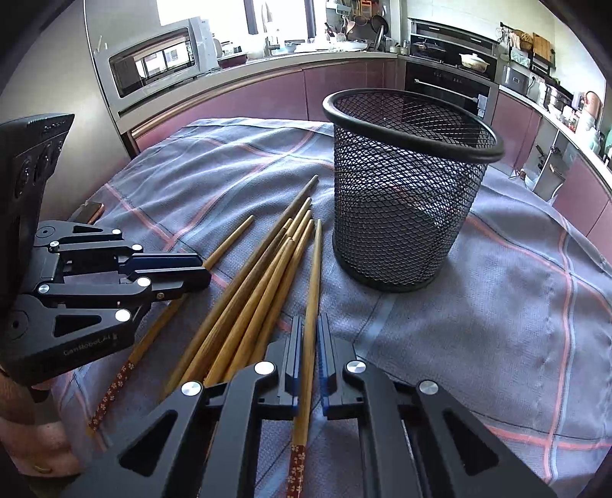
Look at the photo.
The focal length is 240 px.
From the camera's point of view, is the surface at (149, 176) or the surface at (454, 192) farther away?
surface at (149, 176)
What distance separates the surface at (172, 257) from the camera? (in inches) Number only.
5.4
how far away is the surface at (213, 351) from the camera in this shot
(in inches) Number only.
4.8
In this image, which is closer: the surface at (311, 336) or the surface at (337, 411)?
surface at (337, 411)
Please tell me the depth of the surface at (477, 277) as seen from the camera. (in inches) Number only.
5.4
Tell me the distance between the surface at (311, 336) and the surface at (477, 277). (in inches) Number only.
4.9
